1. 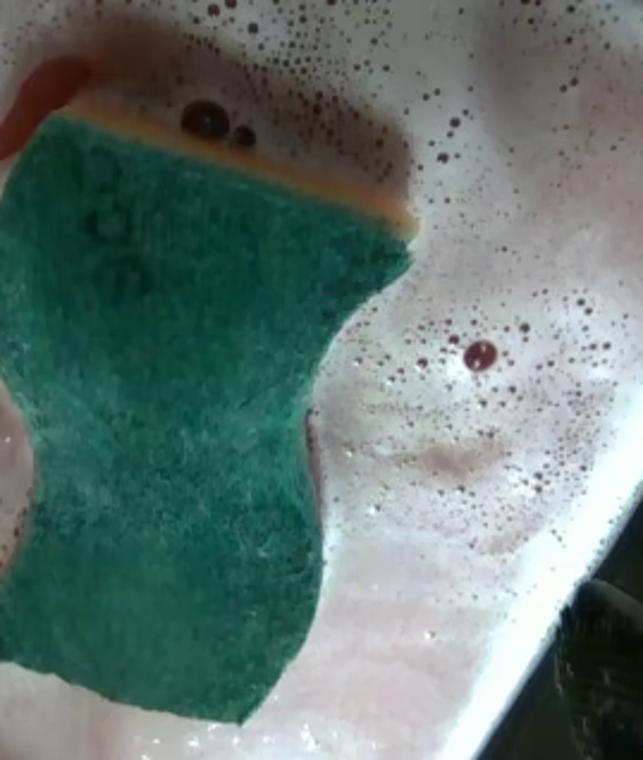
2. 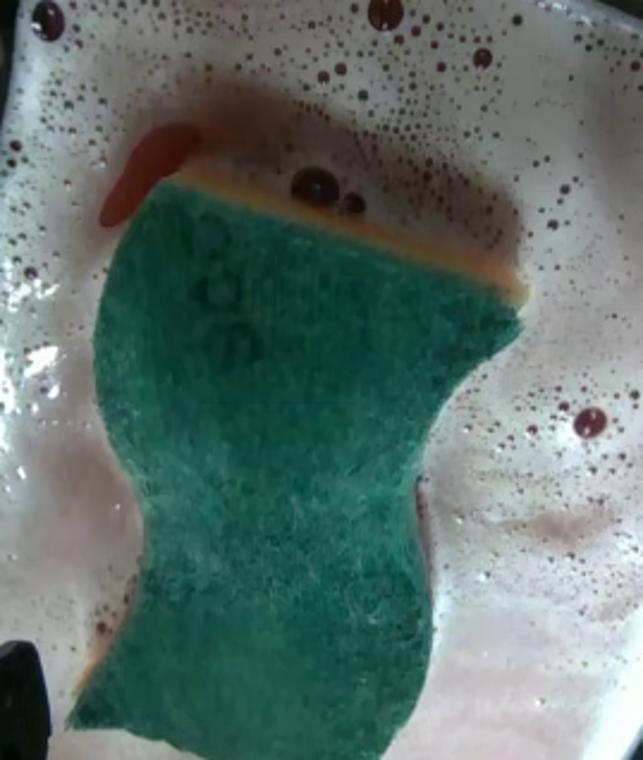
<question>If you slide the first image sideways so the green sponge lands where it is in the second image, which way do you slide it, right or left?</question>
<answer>right</answer>
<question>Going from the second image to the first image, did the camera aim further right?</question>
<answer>yes</answer>
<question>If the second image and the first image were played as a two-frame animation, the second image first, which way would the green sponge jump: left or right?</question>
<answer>left</answer>
